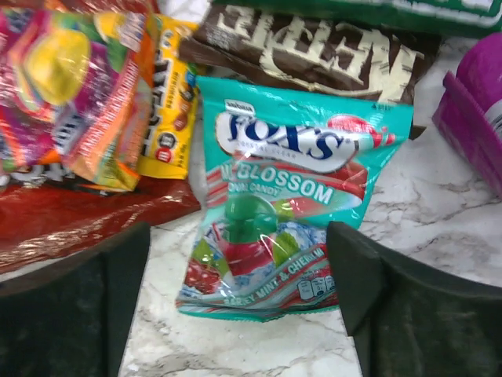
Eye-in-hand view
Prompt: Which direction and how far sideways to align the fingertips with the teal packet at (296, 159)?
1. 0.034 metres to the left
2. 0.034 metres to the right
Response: 2

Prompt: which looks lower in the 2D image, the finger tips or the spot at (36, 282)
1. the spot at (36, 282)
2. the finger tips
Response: 1

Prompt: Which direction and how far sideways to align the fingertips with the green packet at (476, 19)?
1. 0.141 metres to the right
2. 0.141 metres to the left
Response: 1

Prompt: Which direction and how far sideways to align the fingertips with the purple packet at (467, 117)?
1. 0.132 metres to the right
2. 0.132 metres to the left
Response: 1

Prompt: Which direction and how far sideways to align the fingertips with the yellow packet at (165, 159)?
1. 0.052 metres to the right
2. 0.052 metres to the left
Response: 2

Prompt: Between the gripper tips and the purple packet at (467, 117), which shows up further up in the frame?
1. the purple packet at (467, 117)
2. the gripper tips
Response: 1

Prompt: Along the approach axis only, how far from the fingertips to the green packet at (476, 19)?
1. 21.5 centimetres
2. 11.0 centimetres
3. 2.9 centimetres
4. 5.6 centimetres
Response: 2

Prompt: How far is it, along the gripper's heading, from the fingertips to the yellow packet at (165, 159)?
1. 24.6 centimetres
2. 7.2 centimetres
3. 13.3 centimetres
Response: 2

